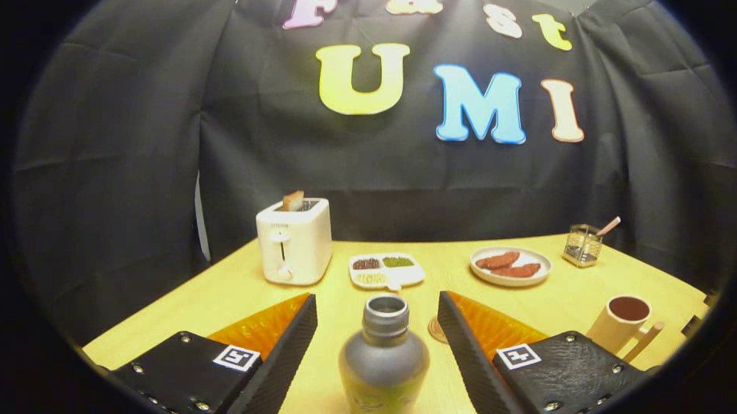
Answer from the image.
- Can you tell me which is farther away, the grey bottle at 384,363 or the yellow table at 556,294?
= yellow table
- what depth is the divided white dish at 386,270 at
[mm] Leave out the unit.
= 490
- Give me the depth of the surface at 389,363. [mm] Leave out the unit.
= 121
